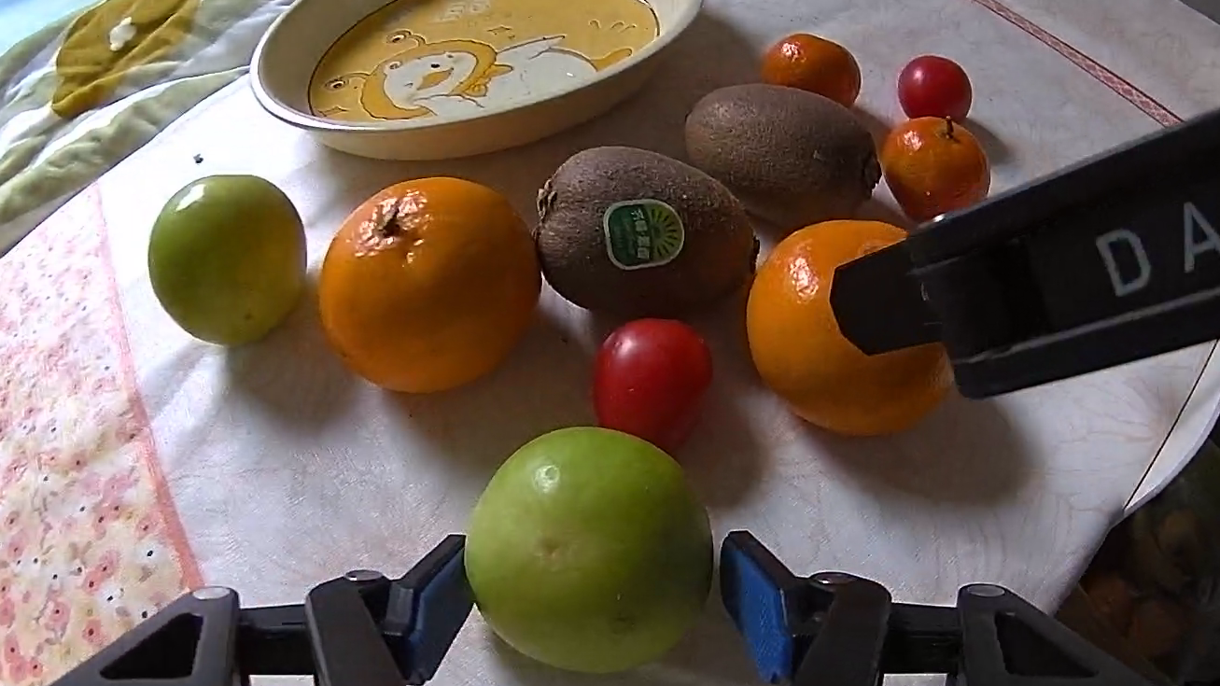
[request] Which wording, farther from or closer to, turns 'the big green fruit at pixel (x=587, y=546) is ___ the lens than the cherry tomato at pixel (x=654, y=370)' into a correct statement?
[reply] closer to
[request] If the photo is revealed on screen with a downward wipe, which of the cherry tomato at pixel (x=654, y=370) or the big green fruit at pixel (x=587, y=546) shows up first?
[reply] the cherry tomato
